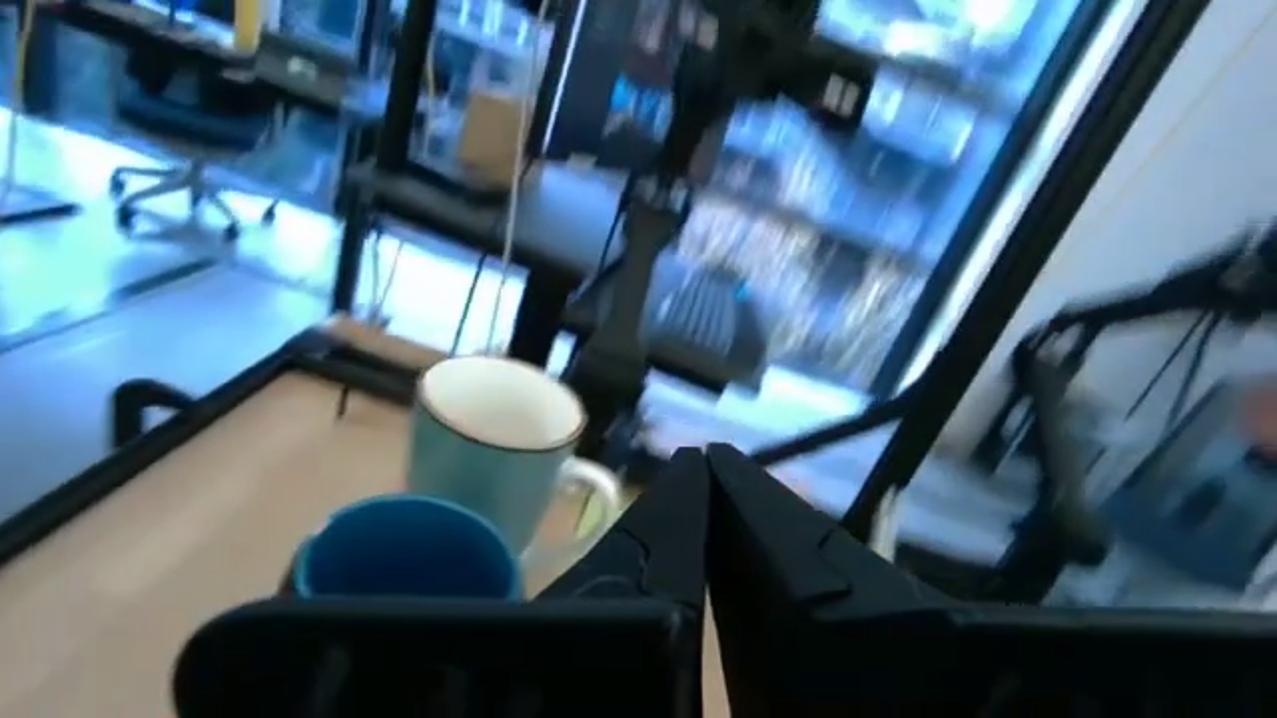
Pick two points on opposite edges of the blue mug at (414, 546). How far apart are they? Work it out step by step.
Physical size ~ 8.4 cm
Edge pixels: (302, 544), (512, 548)
Apparent size = sqrt((512 - 302)**2 + (548 - 544)**2) = 210 px
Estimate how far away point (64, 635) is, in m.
0.42
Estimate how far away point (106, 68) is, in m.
2.98
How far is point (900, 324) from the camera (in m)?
3.63
